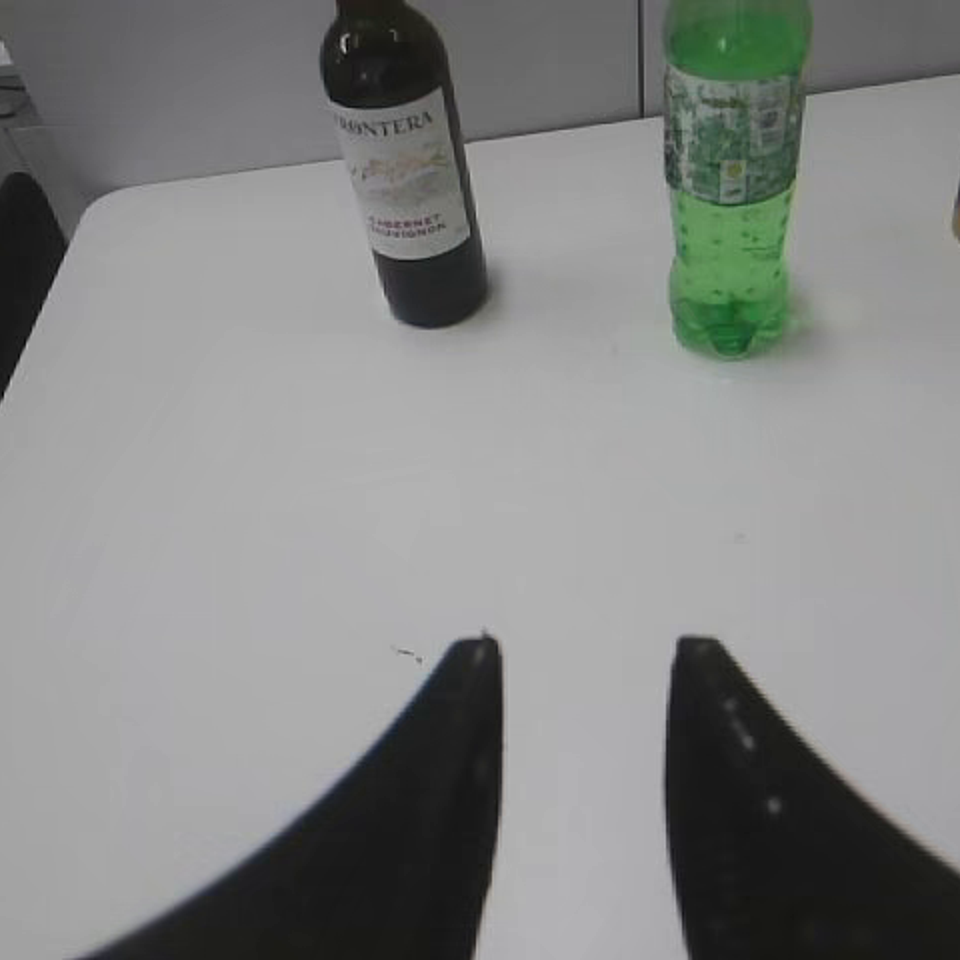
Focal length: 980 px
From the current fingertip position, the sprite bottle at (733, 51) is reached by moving 6.5 cm to the right, 8.5 cm up and 33.7 cm forward.
